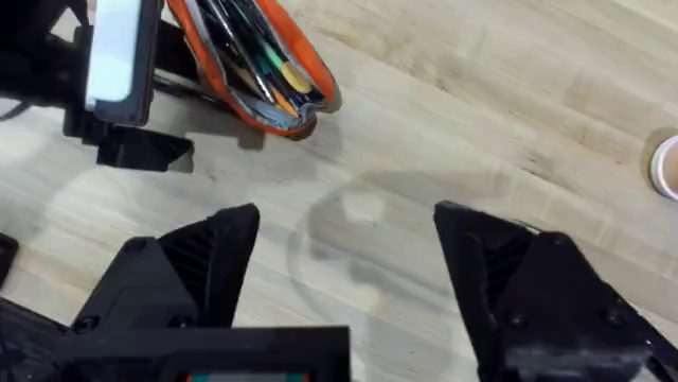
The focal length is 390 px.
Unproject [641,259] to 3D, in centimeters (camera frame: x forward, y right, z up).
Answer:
(47.0, 36.2, -9.0)

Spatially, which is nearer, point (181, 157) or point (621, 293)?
point (181, 157)

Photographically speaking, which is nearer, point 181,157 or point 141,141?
point 141,141

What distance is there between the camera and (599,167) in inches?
18.37

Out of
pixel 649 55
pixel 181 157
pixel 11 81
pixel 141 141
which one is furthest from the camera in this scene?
pixel 649 55

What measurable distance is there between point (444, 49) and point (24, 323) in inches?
23.73

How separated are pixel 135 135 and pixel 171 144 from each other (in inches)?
1.87

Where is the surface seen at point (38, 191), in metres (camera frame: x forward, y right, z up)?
(0.467, -0.369, -0.007)

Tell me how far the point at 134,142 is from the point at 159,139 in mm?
30

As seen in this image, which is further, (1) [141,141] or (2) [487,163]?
(2) [487,163]

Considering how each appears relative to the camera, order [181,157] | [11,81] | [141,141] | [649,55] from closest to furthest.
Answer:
[11,81]
[141,141]
[181,157]
[649,55]

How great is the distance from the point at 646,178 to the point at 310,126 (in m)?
0.410

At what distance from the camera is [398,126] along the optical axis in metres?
0.466

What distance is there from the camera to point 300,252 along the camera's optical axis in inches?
18.51

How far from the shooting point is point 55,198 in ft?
1.534

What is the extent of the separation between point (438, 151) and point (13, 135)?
0.511 meters

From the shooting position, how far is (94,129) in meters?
0.337

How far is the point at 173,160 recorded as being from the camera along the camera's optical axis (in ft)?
1.341

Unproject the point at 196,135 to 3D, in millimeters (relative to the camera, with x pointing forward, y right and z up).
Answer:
(465, -177, 61)

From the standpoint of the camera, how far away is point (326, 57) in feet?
1.519

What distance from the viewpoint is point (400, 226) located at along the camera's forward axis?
46.9cm

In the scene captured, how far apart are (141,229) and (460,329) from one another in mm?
406

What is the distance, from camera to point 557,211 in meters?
0.468
